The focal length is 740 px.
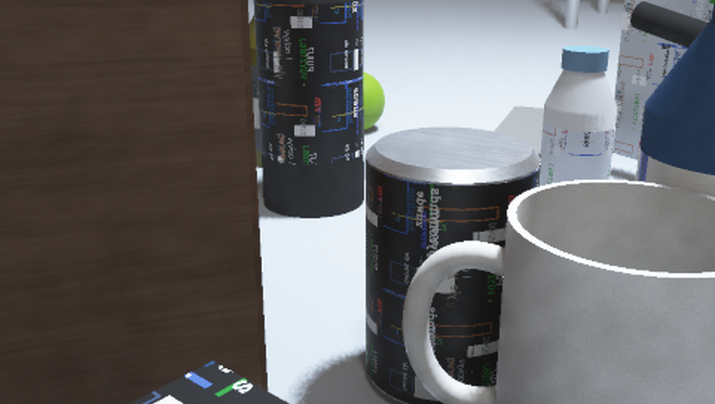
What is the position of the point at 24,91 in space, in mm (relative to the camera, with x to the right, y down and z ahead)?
(-108, -36, 251)

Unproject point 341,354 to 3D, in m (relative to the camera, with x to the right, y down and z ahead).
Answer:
(-0.007, 0.074, 0.366)

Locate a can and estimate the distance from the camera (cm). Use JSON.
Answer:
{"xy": [422, 217], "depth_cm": 28.7}

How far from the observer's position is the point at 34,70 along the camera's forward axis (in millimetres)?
250

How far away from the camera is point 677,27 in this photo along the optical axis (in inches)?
21.42

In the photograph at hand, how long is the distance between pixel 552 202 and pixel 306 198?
269mm

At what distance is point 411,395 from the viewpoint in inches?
12.48

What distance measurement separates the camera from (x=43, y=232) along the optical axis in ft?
0.879

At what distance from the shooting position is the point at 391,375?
321mm

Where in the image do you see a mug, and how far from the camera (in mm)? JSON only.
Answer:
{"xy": [614, 355], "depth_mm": 222}

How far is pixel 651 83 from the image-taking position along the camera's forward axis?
639 mm

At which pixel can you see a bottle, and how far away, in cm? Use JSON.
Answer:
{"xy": [578, 119], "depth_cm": 47.4}

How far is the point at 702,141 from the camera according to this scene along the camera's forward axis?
0.274m

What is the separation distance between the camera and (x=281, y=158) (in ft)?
1.730
